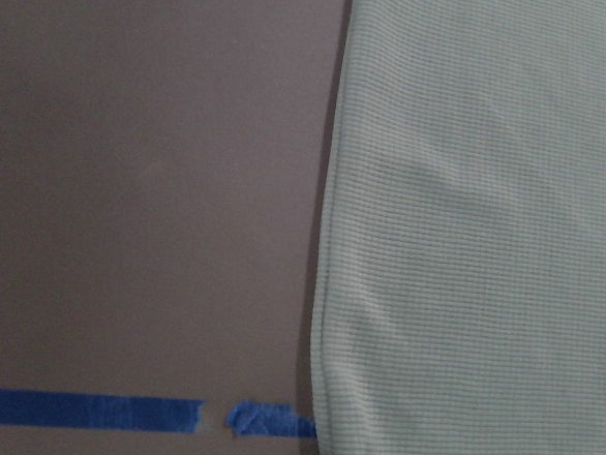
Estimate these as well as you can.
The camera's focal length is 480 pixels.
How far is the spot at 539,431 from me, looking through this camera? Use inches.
Estimated at 6.9 in.
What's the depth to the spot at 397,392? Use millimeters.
Its depth is about 166 mm.
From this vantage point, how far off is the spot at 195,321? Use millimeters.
About 156 mm.
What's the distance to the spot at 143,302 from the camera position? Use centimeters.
The camera is 15.3 cm from the spot at 143,302.
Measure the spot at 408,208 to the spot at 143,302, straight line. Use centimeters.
roughly 9.7 cm
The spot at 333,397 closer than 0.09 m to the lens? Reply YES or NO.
NO
